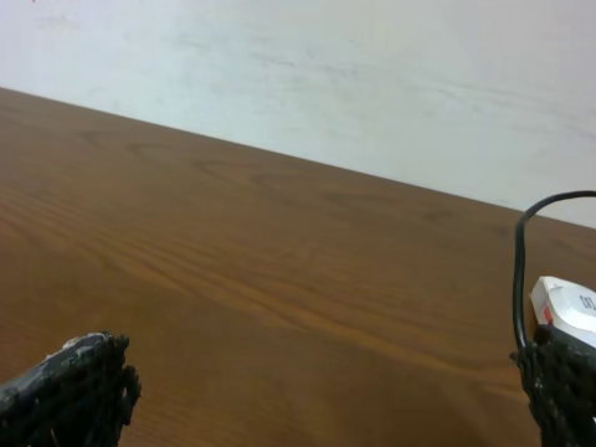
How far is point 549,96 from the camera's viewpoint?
1.634 feet

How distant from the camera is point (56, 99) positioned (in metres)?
0.762

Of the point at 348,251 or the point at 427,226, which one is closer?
the point at 348,251

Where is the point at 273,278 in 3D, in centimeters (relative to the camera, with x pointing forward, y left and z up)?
(38.3, 2.2, -5.2)

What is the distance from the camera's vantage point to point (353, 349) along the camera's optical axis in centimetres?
31.6

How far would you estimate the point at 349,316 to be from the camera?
1.137 feet

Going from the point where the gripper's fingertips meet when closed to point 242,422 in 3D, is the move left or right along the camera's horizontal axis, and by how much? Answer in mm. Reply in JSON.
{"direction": "left", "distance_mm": 39}

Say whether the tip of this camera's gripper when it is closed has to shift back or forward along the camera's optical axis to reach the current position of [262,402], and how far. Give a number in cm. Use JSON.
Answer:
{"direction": "forward", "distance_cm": 17.6}

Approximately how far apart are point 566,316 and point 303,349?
0.207 metres

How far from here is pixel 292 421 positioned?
0.261 m

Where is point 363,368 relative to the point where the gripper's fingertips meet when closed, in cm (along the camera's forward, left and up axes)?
(20.6, -4.5, -7.4)

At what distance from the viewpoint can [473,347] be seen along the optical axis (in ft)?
1.065

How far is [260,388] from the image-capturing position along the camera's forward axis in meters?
0.281

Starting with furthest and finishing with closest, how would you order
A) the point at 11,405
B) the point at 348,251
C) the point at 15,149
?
1. the point at 15,149
2. the point at 348,251
3. the point at 11,405

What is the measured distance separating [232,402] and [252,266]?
150mm

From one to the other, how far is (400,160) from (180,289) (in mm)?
388

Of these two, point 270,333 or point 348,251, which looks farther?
point 348,251

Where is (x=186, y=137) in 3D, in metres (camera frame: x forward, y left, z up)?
(0.676, 0.183, 0.143)

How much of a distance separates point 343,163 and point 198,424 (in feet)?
1.513

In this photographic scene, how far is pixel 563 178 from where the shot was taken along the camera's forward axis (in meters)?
0.540

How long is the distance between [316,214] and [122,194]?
23.8cm

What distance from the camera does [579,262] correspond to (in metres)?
0.440

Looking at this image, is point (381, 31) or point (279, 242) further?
point (381, 31)

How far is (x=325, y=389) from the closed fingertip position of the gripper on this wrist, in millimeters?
206

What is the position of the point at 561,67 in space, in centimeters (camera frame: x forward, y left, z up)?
(47.8, -32.6, 19.3)

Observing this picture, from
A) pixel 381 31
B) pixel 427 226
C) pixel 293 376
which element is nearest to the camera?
pixel 293 376

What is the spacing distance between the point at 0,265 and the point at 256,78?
1.337 feet
